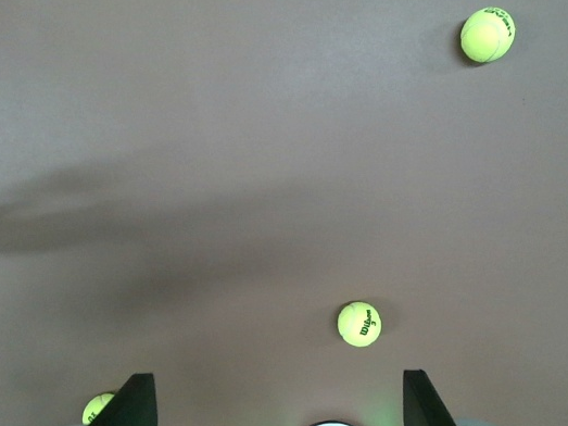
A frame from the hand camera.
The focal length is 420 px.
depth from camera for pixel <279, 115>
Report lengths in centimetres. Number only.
62.6
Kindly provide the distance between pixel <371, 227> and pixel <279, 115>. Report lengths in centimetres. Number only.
22.3
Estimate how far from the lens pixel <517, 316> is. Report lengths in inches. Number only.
26.7
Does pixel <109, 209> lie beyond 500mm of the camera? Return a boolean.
true
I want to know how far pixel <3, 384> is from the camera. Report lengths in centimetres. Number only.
76.0
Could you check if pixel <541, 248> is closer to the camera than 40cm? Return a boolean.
false
